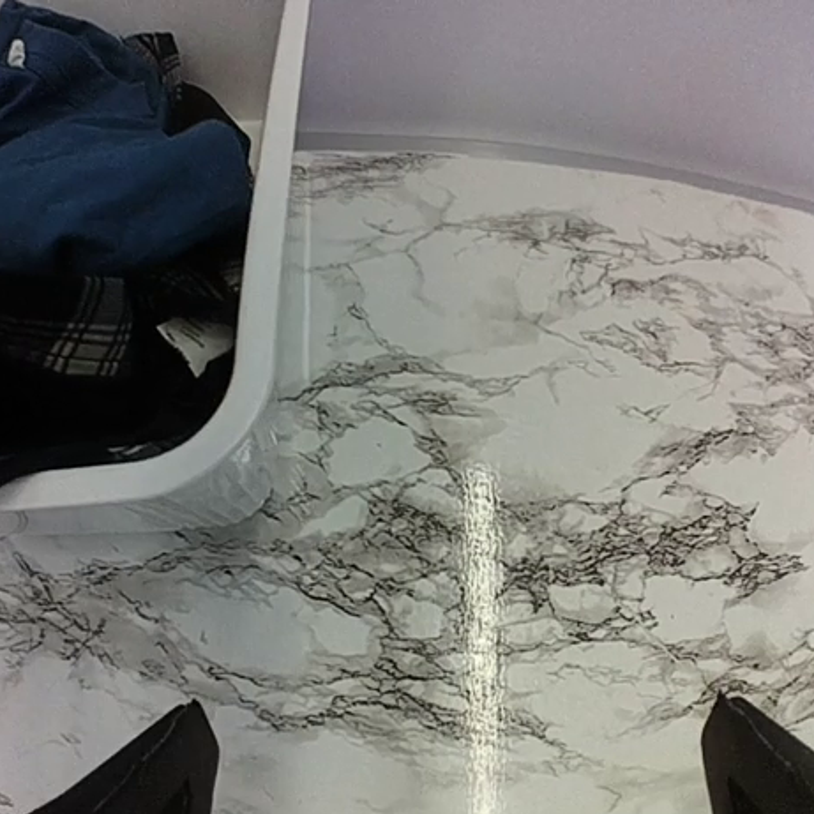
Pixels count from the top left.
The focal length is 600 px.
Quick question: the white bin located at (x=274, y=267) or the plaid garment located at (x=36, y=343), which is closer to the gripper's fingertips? white bin
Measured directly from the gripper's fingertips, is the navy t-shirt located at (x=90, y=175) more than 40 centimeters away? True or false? false
